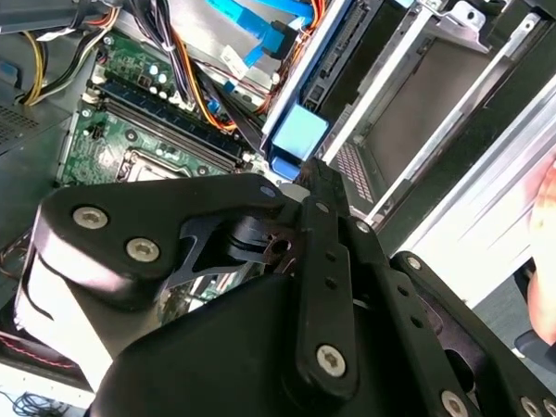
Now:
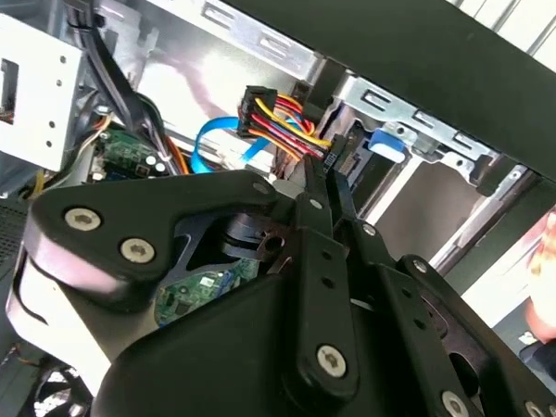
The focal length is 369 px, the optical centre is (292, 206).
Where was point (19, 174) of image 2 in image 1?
[17, 23]
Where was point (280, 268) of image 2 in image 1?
on the gripper
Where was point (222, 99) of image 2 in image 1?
hidden
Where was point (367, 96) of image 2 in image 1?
out of view
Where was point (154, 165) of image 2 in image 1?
[156, 75]
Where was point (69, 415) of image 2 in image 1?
hidden
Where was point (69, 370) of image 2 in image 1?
hidden
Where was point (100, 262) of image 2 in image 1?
on the gripper
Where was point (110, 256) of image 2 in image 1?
on the gripper
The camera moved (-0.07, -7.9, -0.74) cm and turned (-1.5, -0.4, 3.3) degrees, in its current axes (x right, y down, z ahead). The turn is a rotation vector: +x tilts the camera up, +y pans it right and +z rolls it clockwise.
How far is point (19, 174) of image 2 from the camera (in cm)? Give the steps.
In image 1: (17, 23)
Lens distortion: small
With the camera's turn undone = (17, 23) rotated by (1.5, 0.4, -3.3) degrees = (7, 28)
Shift in y = 28 - 174 = -146 px
Pixels from centre = 28 - 206 = -178 px
Depth = (focal length · move down - pixels from centre · move ahead) / shift = (369 · (-7.9) - (-178) · (-0.74)) / (-146) = (-2915.1 - 131.72) / (-146) = -3046.82 / (-146) = 20.9 cm
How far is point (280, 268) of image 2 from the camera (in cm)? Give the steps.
In image 1: it moves with the camera, so can't triangulate
Estimated depth ≈ 10.2 cm
